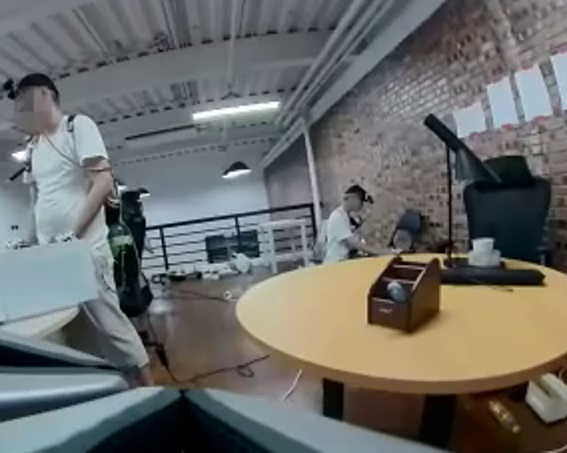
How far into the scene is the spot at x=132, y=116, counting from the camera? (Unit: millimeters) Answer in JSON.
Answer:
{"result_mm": 4475}
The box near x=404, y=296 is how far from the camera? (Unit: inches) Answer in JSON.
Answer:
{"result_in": 24.5}
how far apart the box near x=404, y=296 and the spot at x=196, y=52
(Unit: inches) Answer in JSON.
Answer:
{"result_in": 138.9}
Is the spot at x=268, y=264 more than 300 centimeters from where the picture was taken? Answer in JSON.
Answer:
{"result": true}
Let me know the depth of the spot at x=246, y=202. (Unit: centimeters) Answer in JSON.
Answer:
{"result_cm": 511.6}
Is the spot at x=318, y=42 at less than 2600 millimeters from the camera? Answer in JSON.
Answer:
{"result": false}
